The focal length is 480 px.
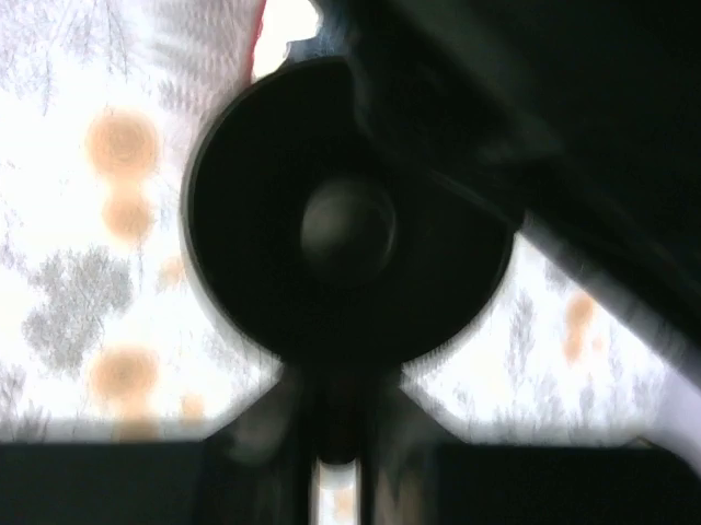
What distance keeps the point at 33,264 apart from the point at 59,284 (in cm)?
1.8

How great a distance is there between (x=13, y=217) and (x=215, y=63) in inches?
5.64

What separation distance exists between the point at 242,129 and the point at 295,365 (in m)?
0.049

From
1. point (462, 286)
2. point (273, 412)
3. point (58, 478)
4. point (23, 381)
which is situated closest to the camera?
point (58, 478)

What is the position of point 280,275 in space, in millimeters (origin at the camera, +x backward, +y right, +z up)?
(-109, -16, -3)

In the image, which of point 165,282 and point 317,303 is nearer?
point 317,303

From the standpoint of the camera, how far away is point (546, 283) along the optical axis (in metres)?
0.445

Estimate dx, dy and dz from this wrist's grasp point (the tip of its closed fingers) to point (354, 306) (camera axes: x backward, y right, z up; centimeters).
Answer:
(3.7, 0.4, 1.0)

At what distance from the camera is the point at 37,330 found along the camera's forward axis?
0.281 metres

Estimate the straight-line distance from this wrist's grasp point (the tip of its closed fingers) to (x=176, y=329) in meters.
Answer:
0.204

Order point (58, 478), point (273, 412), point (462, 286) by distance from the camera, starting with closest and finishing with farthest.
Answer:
point (58, 478), point (273, 412), point (462, 286)

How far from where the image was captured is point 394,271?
0.115 metres

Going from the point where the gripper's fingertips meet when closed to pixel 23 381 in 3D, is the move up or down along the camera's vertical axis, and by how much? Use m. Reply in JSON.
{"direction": "down", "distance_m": 0.054}

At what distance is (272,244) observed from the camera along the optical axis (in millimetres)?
110

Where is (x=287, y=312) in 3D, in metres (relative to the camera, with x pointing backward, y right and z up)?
(-0.103, -0.014, -0.011)

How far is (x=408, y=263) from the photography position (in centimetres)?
11.3

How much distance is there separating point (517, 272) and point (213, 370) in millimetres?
272

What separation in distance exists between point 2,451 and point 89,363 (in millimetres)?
308

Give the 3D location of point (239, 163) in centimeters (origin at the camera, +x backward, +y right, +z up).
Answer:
(-10.0, -2.4, 2.1)

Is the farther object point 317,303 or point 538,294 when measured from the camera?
point 538,294

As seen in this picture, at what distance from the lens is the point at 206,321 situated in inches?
12.73

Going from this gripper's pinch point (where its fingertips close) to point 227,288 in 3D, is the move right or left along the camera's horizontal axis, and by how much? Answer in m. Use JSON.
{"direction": "left", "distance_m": 0.022}

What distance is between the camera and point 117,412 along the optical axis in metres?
0.315

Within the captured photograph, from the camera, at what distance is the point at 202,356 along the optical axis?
32.9 cm

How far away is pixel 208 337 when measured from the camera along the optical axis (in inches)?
12.87

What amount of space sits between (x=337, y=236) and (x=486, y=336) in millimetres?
349

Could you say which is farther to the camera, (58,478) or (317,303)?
(317,303)
